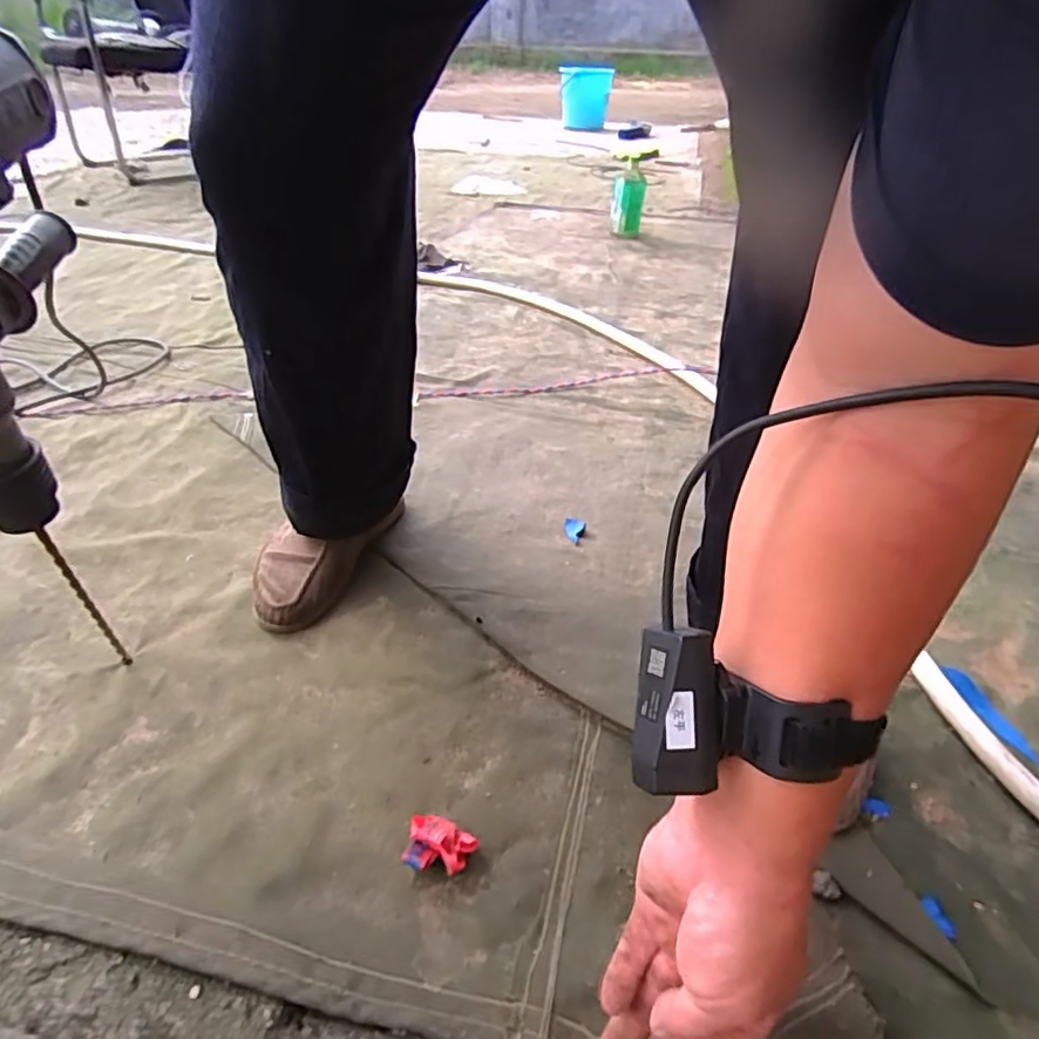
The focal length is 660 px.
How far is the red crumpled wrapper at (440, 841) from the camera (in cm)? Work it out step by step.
Edge pixels: (409, 828), (478, 845)
Physical size: about 5.1 cm
Size in pixels = sqrt((478 - 409)^2 + (845 - 828)^2) = 71 px
Distance from the camera = focal length * physical size / size in pixels = 660 * 5.1 / 71 = 47.4 cm
